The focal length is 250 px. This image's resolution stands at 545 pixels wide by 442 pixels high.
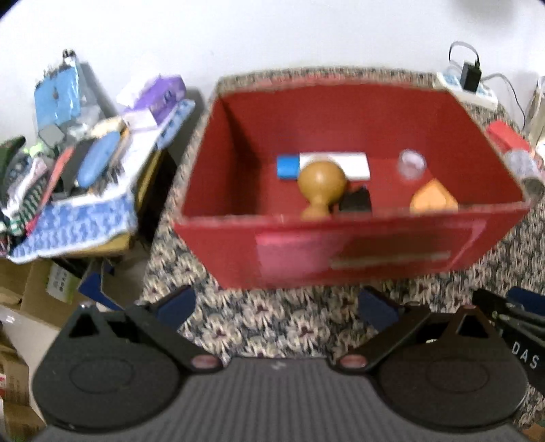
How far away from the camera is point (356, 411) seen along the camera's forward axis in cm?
3.8

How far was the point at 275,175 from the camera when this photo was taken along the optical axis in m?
0.349

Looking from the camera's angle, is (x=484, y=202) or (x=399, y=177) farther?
(x=399, y=177)

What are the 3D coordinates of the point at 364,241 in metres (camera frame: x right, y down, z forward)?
(0.059, 0.011, 0.172)

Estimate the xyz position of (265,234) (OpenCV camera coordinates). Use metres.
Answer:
(-0.010, 0.005, 0.163)

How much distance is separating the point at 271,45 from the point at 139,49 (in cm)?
35.7

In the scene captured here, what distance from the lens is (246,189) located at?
0.339 m

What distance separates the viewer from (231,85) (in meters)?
0.538

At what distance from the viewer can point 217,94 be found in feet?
0.831

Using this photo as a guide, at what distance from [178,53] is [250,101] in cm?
44.8

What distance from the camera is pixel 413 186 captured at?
0.317 m

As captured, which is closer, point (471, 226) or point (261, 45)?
point (471, 226)

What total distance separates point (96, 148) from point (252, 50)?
432mm

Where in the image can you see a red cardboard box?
[358, 251]

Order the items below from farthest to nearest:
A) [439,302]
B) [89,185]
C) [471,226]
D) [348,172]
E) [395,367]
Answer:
[89,185], [348,172], [439,302], [471,226], [395,367]

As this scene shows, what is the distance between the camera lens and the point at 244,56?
1.748ft

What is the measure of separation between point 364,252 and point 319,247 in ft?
0.128

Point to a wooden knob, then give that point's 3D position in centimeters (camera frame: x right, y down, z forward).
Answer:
(322,185), at (4.5, -4.4, 27.2)

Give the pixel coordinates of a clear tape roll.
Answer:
(412, 163)

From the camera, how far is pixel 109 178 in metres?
0.413
